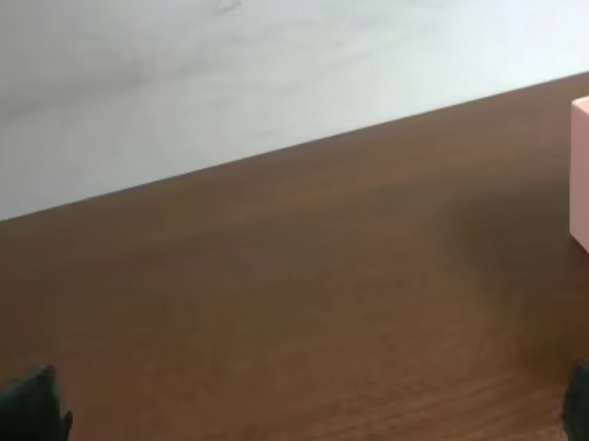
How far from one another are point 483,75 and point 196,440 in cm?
48.8

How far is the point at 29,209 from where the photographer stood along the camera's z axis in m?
0.651

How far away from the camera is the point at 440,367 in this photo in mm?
301

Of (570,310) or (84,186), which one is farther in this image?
(84,186)

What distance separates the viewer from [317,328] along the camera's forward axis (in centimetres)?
35.5

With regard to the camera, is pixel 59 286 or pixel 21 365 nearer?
pixel 21 365

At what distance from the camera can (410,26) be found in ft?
1.827

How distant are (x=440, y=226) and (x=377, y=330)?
117 millimetres

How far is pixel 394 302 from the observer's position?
35.5 cm

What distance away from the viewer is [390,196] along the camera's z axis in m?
0.469

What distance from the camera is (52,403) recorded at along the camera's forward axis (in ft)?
0.314

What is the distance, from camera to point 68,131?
60.3cm

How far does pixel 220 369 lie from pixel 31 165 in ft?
1.341

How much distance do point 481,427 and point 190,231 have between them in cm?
32.9

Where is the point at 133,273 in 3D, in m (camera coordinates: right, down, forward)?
(-0.142, 0.047, 0.475)

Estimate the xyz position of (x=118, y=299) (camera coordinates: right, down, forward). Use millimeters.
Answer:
(-145, 66, 447)

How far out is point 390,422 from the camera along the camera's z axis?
0.279m

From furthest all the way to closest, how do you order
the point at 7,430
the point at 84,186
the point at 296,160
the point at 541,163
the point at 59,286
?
the point at 84,186, the point at 296,160, the point at 59,286, the point at 541,163, the point at 7,430

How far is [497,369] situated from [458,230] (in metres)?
0.137

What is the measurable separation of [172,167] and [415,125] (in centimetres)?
28.7

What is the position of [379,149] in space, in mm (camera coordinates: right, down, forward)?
(91, -76, 555)

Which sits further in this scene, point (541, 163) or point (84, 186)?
point (84, 186)

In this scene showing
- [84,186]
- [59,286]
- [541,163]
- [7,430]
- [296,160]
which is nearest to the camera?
[7,430]
